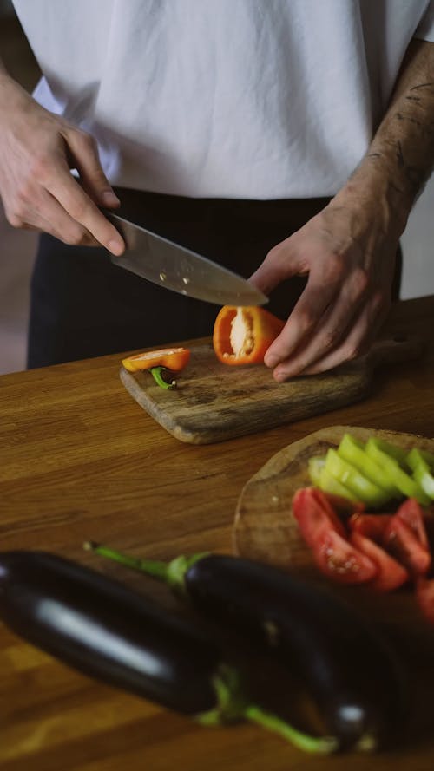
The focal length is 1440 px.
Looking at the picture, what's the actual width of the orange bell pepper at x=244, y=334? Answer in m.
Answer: Something like 0.064 meters.
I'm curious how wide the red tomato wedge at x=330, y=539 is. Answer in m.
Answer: 0.027 meters, roughly.
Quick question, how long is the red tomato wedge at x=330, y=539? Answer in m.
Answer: 0.077 meters.
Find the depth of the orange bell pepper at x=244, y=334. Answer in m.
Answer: Somewhere near 1.260 meters.
